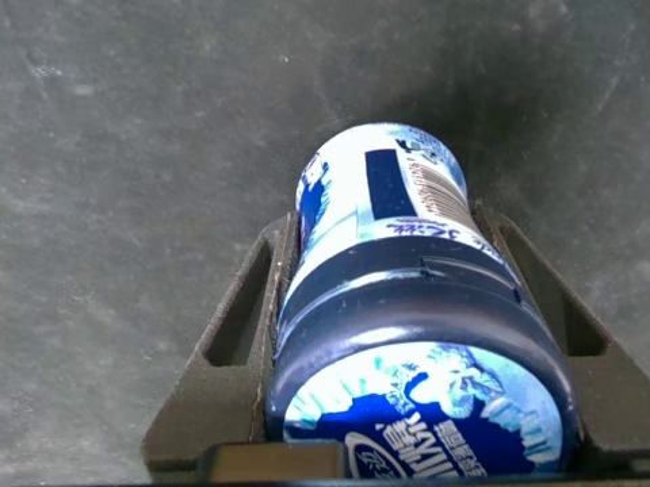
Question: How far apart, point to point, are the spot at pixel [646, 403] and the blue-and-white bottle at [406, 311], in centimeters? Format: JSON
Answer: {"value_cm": 4.2}

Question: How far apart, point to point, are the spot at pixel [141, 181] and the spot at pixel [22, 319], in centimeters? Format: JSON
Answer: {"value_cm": 7.0}

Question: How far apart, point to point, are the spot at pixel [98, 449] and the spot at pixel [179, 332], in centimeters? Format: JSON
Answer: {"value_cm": 8.2}

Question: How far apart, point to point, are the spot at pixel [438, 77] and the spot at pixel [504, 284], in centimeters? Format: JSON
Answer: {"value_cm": 6.9}

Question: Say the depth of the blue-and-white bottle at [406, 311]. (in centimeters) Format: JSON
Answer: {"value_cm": 5.5}

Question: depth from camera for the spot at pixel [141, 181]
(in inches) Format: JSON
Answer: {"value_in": 4.9}

